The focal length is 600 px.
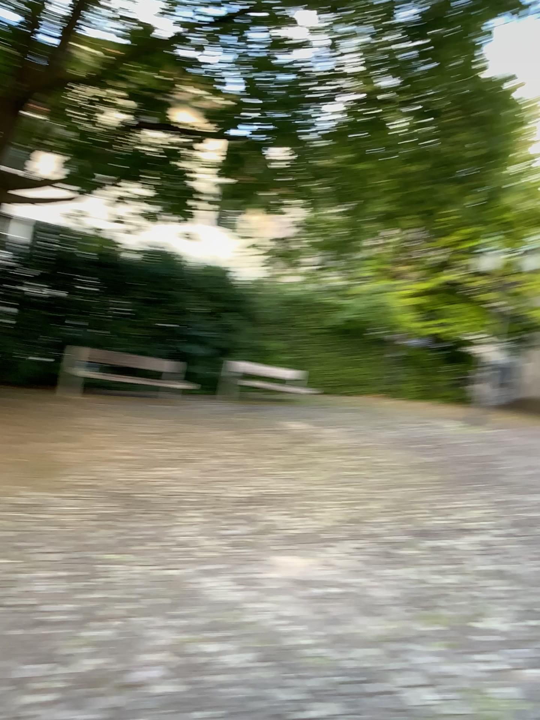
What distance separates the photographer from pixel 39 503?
4.02 m

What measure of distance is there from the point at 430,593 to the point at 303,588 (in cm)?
73

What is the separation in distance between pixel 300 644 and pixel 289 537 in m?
1.37

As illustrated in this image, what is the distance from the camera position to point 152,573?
3.09 metres

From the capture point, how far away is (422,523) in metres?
4.56

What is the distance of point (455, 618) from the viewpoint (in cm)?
303

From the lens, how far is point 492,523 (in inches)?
188

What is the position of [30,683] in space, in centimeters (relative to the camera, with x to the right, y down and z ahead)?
(-82, 114, 205)

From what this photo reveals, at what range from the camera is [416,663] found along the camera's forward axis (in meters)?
2.53

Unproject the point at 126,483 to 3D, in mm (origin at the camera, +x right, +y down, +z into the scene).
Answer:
(-1113, 1028, 4664)

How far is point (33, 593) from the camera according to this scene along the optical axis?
8.95 feet

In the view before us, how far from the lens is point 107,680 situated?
2.13 metres

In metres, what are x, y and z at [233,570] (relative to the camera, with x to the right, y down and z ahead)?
(-0.19, 1.20, 3.26)

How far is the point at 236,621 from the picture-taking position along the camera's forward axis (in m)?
2.69
